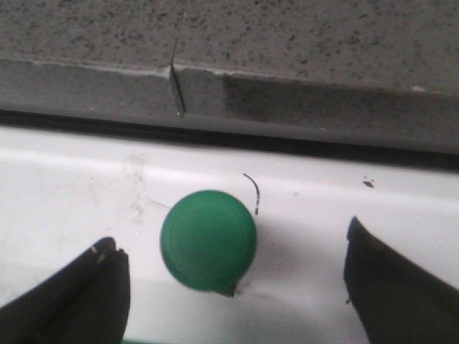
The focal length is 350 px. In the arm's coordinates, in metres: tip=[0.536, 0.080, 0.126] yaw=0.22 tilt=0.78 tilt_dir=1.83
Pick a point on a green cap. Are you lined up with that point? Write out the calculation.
Green cap: pixel (208, 241)
Spot straight below the gripper: (237, 267)
Error right in the picture ~ -0.011 m
Error up in the picture ~ 0.010 m
Picture right, in the arm's axes = (cos(yaw), sin(yaw)) = (cos(0.22), sin(0.22)) = (0.976, 0.218)
Picture up, in the arm's axes = (-sin(yaw), cos(yaw)) = (-0.218, 0.976)
Move = error right * picture right + error up * picture up = -0.011 * (0.976, 0.218) + 0.010 * (-0.218, 0.976) = (-0.013, 0.007) m
Goal = tip + move = (0.536, 0.080) + (-0.013, 0.007) = (0.523, 0.087) m
Distance to move = sqrt((-0.013)**2 + 0.007**2) = 0.015 m
Lined up (within 0.02 m)? 0.015 < 0.02, so yes
